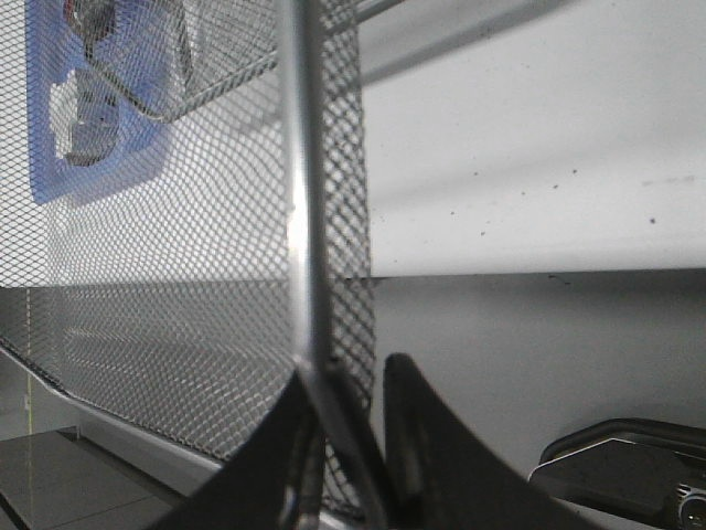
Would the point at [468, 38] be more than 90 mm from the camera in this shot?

yep

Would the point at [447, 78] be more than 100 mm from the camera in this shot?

yep

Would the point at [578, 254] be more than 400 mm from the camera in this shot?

nope

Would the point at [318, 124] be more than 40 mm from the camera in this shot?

yep

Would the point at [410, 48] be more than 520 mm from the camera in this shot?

nope

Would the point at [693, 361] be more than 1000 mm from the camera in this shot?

nope

